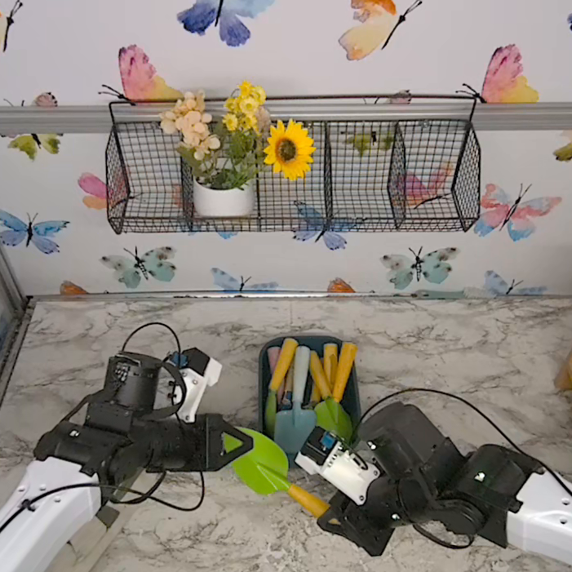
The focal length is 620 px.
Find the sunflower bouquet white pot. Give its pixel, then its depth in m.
(228, 144), 0.879 m
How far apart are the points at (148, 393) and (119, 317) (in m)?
0.595
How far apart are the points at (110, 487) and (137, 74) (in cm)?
64.7
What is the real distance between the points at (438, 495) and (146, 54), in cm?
74.6
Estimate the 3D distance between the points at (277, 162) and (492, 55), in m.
0.381
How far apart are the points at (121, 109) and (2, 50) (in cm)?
17.8
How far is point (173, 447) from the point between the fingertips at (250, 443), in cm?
13.4
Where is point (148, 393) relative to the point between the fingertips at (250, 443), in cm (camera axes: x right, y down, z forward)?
-10.2, -7.2, -13.9
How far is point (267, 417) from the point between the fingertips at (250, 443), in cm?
19.1
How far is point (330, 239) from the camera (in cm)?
117.6
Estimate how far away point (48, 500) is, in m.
0.522
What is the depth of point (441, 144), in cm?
96.5
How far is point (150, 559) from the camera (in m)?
0.902
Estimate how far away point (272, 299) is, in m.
1.256
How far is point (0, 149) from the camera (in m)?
1.010
